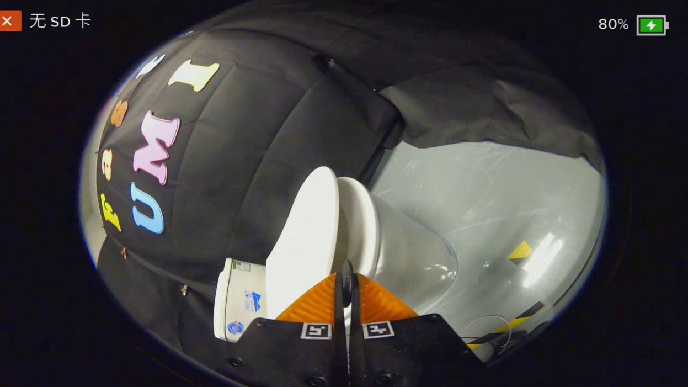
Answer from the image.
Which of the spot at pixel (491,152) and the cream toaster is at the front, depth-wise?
There isn't a cream toaster in this view.

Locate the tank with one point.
(237,300)

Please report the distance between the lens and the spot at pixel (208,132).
About 58.1 centimetres.

